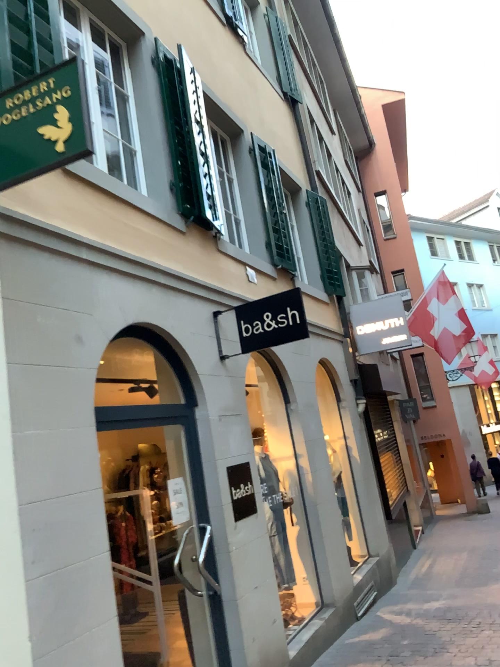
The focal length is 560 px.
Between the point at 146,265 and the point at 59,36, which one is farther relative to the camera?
the point at 146,265

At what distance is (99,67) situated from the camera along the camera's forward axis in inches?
176

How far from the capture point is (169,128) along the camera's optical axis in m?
4.75

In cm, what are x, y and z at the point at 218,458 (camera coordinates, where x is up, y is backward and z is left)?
(-100, -420, 23)

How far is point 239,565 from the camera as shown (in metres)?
4.06

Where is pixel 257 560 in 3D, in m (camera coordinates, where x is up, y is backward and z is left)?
(-1.74, -4.15, -0.07)

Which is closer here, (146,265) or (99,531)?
(99,531)

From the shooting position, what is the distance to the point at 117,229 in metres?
3.63

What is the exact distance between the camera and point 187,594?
13.8 feet

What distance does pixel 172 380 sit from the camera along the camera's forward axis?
423 cm

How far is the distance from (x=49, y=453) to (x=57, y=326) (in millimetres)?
670

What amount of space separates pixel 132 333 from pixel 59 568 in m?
1.56

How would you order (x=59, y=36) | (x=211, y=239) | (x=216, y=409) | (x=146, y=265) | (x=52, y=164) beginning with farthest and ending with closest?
(x=211, y=239) → (x=216, y=409) → (x=146, y=265) → (x=59, y=36) → (x=52, y=164)

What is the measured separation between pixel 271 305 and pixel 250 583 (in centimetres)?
212

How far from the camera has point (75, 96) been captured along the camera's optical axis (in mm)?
2400

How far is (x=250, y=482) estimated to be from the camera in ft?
14.6

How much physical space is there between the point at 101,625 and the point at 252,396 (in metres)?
2.50

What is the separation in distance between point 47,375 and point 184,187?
239cm

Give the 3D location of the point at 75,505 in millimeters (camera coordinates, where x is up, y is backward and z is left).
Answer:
(-882, -2746, 853)

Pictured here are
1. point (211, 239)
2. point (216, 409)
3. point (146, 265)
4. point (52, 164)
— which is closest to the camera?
point (52, 164)

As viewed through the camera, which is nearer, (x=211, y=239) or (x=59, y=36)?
(x=59, y=36)

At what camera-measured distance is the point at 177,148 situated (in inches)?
186

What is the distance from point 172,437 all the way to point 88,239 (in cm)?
173
